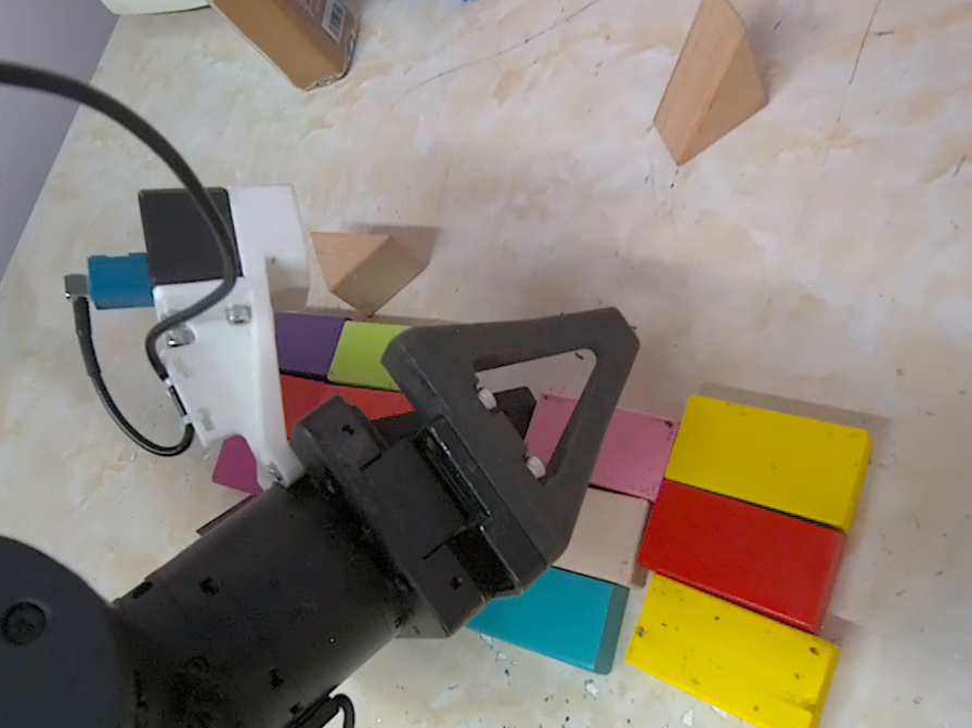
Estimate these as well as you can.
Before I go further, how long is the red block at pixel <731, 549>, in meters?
0.06 m.
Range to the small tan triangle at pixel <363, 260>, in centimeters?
35 cm.
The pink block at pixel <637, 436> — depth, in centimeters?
27 cm.
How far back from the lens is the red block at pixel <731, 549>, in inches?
10 in.
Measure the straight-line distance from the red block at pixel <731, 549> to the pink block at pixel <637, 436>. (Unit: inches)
2 in.
